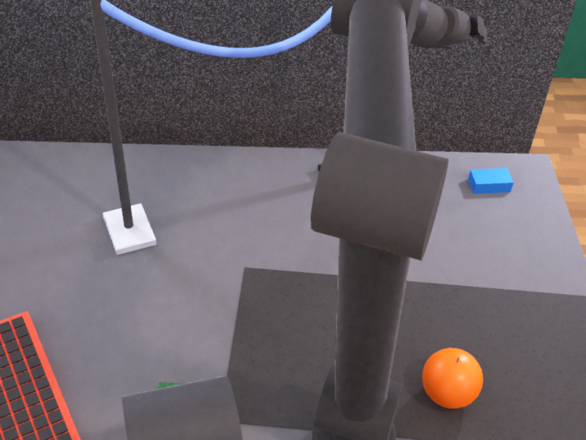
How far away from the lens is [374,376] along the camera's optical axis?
84.8 centimetres

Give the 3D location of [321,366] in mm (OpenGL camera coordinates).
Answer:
(40, -204, -1140)

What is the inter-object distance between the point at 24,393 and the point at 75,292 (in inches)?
7.53

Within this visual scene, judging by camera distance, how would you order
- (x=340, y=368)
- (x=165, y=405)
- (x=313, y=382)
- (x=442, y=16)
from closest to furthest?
(x=165, y=405) < (x=340, y=368) < (x=442, y=16) < (x=313, y=382)

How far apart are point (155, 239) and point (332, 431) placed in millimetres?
460

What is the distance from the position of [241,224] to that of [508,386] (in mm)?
487

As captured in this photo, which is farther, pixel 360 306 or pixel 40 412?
pixel 40 412

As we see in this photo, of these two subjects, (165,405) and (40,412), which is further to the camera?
(40,412)

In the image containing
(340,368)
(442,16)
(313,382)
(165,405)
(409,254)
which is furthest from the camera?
(313,382)

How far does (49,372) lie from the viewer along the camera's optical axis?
1100 millimetres

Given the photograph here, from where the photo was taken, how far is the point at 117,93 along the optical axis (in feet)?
5.019

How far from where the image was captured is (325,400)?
0.959 m

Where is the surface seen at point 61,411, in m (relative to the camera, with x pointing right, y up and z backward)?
(-0.299, -0.248, -1.059)

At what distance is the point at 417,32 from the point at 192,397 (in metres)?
0.529

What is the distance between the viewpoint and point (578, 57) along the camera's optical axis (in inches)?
114.49

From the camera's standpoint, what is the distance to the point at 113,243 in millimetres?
1279

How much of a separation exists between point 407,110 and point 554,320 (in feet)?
2.084

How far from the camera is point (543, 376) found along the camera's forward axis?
1142 mm

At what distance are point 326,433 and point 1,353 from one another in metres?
0.456

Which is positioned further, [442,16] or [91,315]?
[91,315]

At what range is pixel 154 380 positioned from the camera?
1.114 meters

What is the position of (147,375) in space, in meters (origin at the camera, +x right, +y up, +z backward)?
(-0.199, -0.213, -1.119)

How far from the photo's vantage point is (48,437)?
3.374 ft
